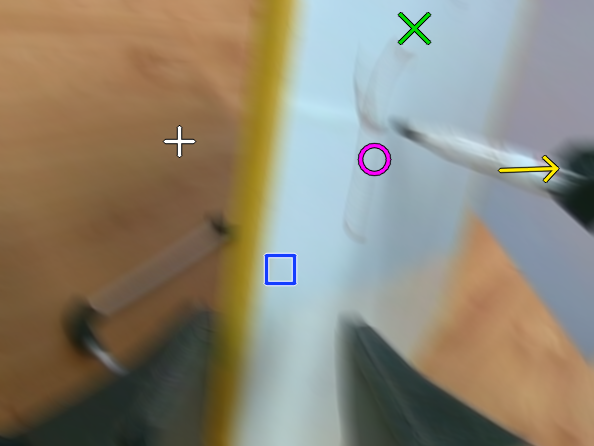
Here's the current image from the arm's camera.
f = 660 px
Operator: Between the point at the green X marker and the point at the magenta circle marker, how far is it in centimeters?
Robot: Roughly 3.8 centimeters
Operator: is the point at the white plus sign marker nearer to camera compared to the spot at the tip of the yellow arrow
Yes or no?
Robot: No
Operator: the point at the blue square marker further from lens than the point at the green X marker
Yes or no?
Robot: No
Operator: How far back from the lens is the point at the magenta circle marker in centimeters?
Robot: Roughly 18.9 centimeters
